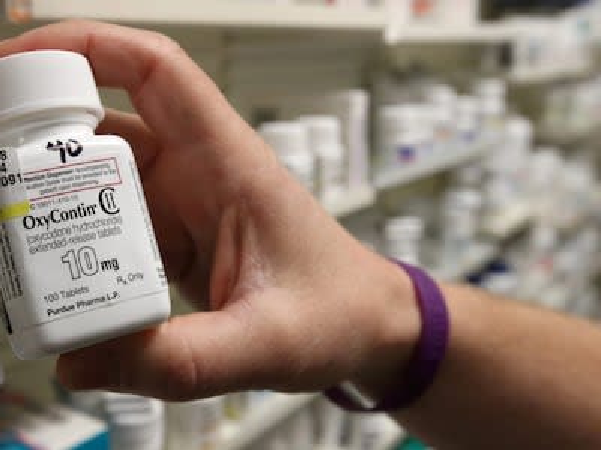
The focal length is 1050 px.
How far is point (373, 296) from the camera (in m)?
0.342
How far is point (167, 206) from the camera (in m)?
0.346
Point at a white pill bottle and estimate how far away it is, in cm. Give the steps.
Position in the image: (59, 207)
Opposite edges: (17, 54), (95, 342)
Apparent span = √((95 - 17)² + (342 - 54)²) = 298 px
Real span ≈ 7.2 cm
Distance = focal length × real span / apparent span = 1050 × 7.2 / 298 = 25.4 cm
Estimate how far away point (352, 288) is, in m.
0.330
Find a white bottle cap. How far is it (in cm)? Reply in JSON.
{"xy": [29, 90], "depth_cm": 25.7}
